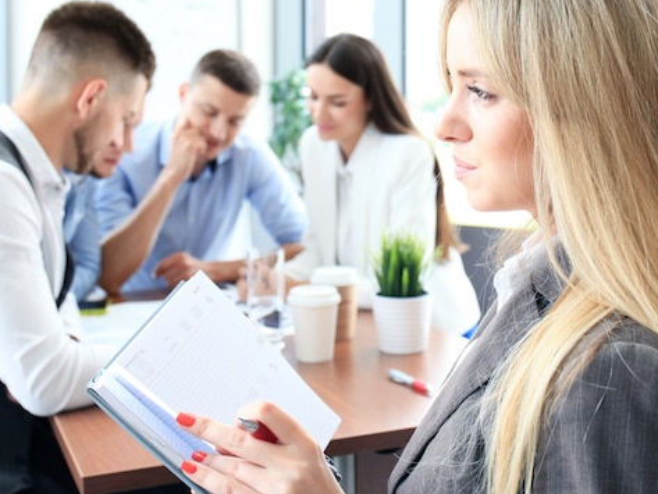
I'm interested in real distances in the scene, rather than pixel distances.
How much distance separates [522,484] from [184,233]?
2489mm

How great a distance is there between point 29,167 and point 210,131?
136cm

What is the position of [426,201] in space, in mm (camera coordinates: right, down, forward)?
(319, -150, 2646)

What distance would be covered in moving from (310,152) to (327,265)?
481 millimetres

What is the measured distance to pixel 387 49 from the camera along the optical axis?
13.1 ft

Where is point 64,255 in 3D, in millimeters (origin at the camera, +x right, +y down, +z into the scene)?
(-588, 18, 1766)

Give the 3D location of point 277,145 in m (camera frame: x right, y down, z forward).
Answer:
(-0.27, -0.54, 4.27)

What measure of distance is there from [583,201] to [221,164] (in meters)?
2.44

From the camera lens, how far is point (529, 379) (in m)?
0.78

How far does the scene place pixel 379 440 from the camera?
130 centimetres

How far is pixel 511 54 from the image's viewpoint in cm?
88

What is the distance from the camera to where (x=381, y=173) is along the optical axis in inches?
107

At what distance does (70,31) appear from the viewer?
1.86 meters

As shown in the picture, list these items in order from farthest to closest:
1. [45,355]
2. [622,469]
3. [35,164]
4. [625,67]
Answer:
[35,164] → [45,355] → [625,67] → [622,469]

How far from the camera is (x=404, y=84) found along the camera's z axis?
407 cm

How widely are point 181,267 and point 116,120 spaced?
0.72 m

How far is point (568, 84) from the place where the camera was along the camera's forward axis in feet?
2.72

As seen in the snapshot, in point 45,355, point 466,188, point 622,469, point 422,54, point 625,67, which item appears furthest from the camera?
point 422,54

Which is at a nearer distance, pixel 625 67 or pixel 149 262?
pixel 625 67

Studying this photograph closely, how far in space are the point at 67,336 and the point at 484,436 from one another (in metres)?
0.89

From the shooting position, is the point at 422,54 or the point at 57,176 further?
the point at 422,54

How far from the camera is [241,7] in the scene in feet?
14.0

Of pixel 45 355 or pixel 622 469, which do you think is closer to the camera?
pixel 622 469
